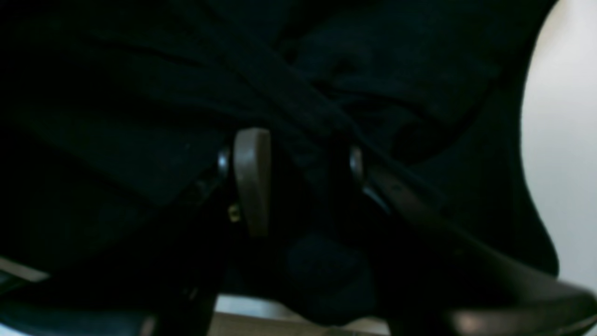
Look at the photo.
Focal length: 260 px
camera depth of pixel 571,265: 0.137 m
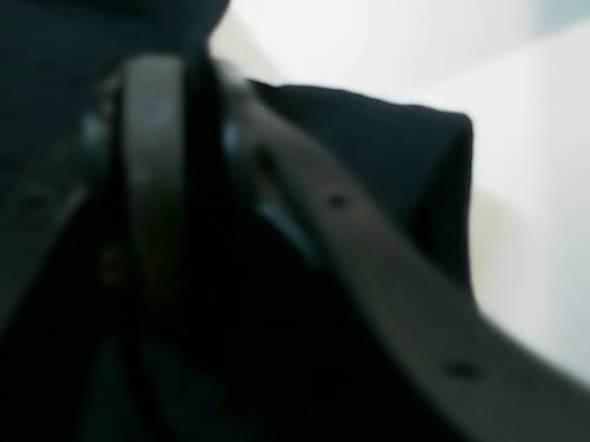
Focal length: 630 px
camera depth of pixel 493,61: 0.177 m
